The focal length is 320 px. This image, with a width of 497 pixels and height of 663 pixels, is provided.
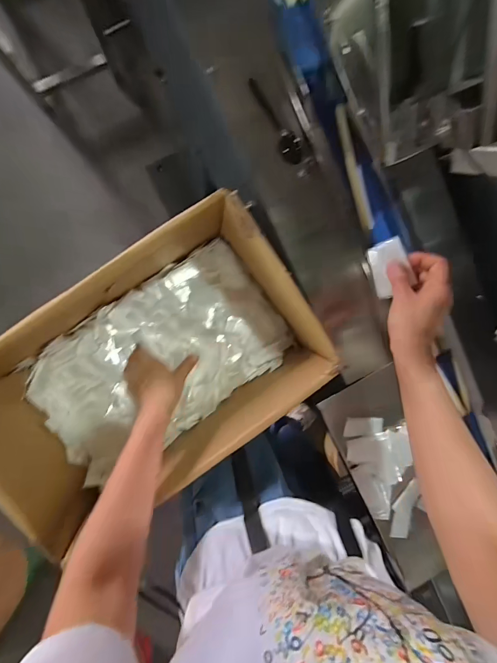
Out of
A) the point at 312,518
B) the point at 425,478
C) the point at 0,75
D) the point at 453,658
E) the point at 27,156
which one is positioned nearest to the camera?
the point at 453,658

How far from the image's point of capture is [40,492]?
79.8cm

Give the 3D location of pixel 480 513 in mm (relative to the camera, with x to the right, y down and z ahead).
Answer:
(224, 177, 310)

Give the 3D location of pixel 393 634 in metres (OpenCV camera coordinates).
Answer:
(0.097, 0.202, 0.214)

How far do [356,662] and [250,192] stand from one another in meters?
0.677

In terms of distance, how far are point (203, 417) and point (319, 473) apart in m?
0.256

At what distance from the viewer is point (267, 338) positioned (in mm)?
624

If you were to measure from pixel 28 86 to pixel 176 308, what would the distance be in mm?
1026

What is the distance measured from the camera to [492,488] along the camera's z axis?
32.5 cm

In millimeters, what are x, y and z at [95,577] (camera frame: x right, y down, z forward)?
(-150, 242, 315)

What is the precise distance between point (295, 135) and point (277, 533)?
55.9cm

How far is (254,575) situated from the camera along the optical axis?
27.2 cm

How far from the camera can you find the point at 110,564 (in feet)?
1.085

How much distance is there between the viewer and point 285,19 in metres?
0.437

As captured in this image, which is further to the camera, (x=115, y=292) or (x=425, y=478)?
(x=115, y=292)

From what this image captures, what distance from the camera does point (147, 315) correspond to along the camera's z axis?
62.0 cm

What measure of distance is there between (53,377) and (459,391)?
0.744m

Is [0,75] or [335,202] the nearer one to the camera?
[335,202]

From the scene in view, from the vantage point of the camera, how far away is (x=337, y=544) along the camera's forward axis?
16.56 inches

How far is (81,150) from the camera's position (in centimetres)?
124.8

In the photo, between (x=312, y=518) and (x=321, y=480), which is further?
(x=321, y=480)

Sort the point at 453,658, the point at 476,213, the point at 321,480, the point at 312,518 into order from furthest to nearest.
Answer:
the point at 321,480, the point at 476,213, the point at 312,518, the point at 453,658

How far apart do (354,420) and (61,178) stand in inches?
46.99
